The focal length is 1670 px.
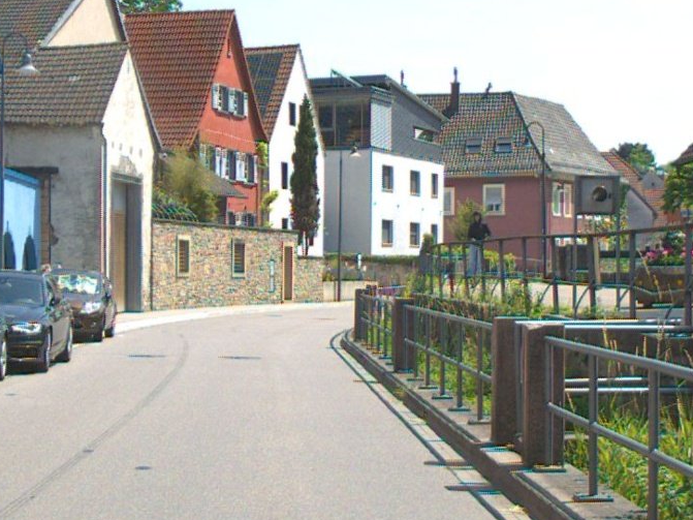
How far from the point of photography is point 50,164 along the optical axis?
49.8 m

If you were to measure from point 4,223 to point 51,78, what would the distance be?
8.90 metres

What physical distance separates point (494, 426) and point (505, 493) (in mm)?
4164

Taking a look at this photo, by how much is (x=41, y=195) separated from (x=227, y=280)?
14236mm

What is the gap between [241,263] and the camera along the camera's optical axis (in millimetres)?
64435

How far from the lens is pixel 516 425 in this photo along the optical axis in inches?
595

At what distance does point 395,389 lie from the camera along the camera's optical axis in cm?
2407

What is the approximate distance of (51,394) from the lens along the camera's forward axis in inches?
839

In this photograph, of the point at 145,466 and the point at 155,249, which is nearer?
the point at 145,466

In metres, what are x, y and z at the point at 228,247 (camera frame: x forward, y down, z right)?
(62.99, -0.43, -4.49)

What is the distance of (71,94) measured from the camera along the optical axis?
2001 inches

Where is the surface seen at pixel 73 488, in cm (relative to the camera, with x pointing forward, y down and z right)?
(1240, 164, -205)

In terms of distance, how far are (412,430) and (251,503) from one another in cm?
602

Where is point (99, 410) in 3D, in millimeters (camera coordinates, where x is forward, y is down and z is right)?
(19208, 1668, -2868)

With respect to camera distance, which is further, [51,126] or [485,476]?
[51,126]

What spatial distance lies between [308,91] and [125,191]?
26.7 metres

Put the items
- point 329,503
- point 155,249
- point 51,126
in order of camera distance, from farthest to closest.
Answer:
point 155,249 > point 51,126 > point 329,503

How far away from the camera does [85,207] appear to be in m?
49.8

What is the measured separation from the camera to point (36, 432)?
16581mm

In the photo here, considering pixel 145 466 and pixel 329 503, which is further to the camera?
pixel 145 466

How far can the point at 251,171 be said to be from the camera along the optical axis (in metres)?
72.6

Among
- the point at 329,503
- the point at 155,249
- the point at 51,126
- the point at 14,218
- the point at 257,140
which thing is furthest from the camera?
the point at 257,140

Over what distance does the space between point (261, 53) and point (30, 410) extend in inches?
2384
